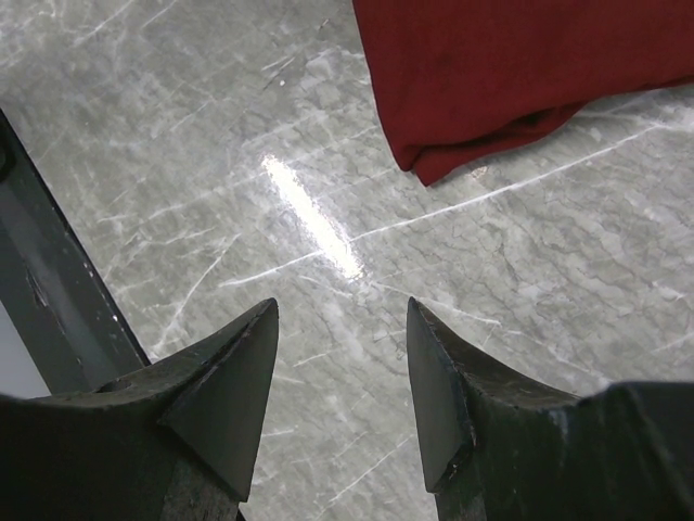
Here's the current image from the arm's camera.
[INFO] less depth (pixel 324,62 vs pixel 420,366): pixel 420,366
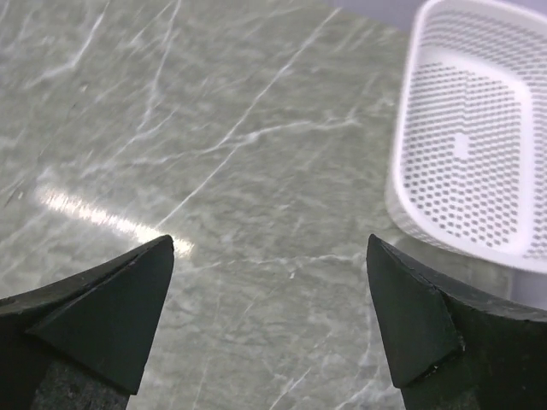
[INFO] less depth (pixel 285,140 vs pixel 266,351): pixel 266,351
